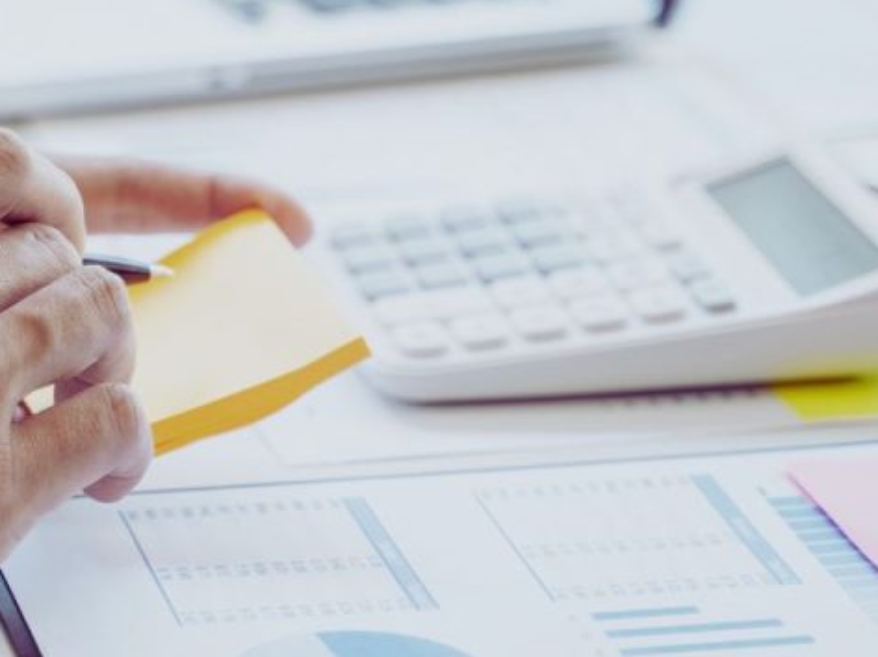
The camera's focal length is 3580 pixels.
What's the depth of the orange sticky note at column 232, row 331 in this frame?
877 mm.
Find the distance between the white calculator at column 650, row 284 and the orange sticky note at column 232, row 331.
112 mm.
